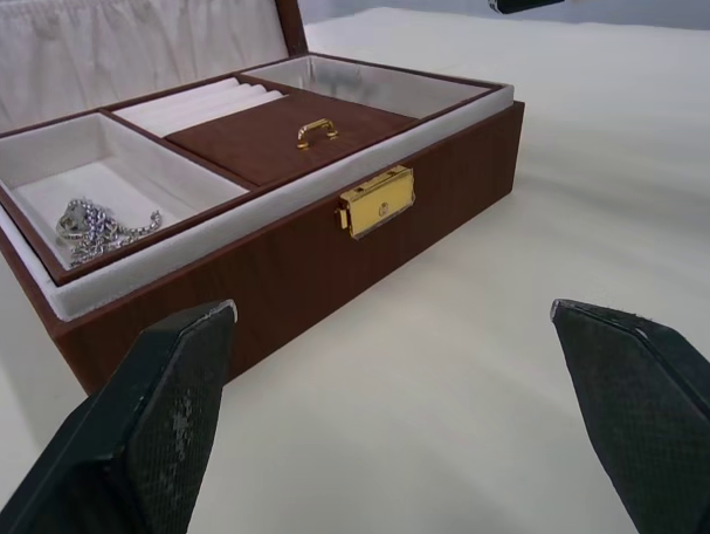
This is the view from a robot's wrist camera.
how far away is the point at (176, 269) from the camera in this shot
The point at (176, 269) sits about 13.7 centimetres away.
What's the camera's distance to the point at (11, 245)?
Maybe 13.8 centimetres.
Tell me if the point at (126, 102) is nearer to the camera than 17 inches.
Yes.
